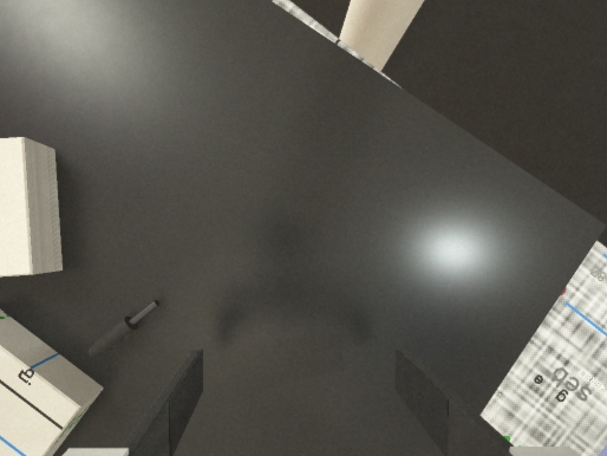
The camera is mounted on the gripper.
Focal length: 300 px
How far off is pixel (x=448, y=203) from whoever took this picture, in cm? Round it. Just the number. 18
Camera distance of pixel (x=260, y=434), in cm? Round it. Just the number. 16
depth of pixel (x=438, y=169)
In cm, please. Round it. Just the number. 18
From where this photo was taken, how far away is pixel (x=229, y=288), in cm? Round it. Just the number. 16
How much distance separates the camera from pixel (x=105, y=370), in cm? Round it. Just the number. 15
Would you say pixel (x=585, y=171) lies more than 40 cm from where the camera is? Return a boolean. true
distance from pixel (x=585, y=171) to pixel (x=438, y=169), in cm? Round it. Just the number. 60
